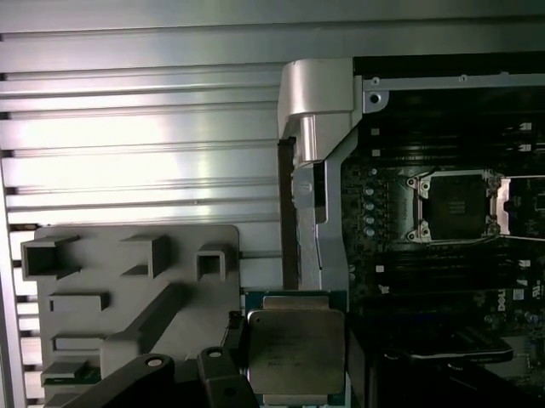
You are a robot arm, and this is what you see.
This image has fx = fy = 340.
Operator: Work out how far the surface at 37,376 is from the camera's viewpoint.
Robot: 375 mm.
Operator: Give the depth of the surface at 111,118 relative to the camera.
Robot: 352 mm.
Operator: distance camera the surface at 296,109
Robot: 190 mm.
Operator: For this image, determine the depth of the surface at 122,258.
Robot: 358 mm.
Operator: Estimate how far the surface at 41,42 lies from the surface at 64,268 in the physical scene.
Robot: 236 mm.
